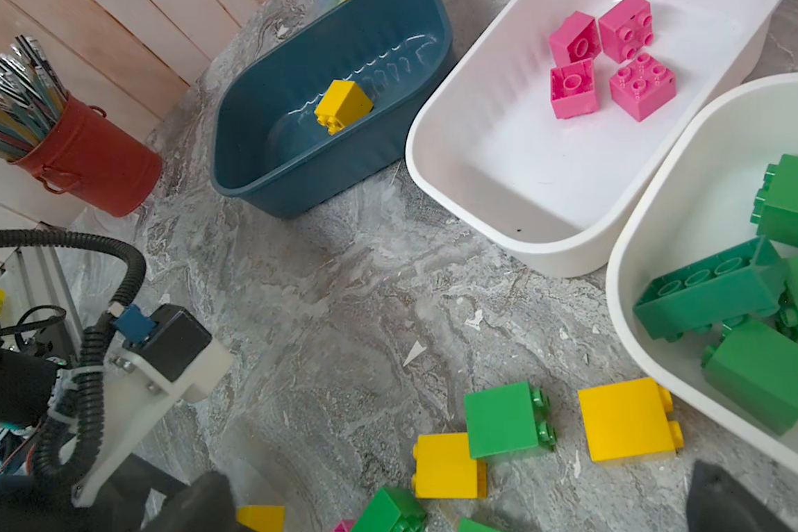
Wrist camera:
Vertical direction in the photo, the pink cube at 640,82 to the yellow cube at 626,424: down.
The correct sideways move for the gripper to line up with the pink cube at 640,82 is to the right.
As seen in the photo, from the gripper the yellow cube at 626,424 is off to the right.
